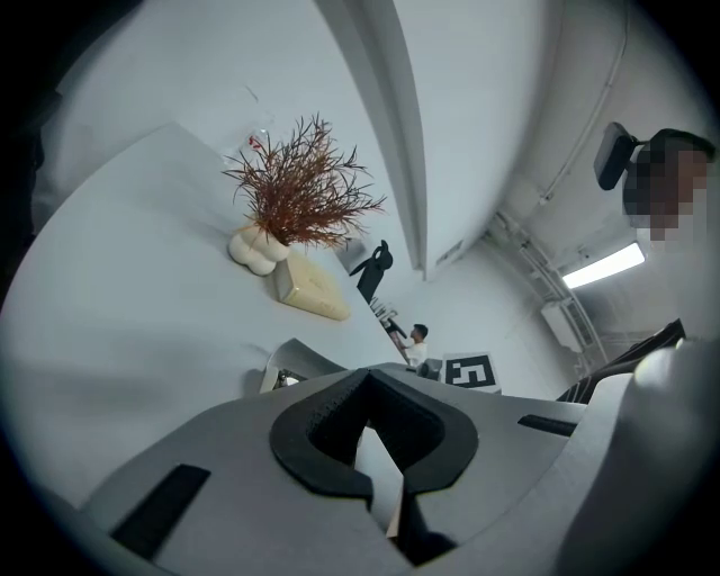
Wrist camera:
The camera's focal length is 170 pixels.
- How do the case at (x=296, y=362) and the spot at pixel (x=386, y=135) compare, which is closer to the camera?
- The case at (x=296, y=362).
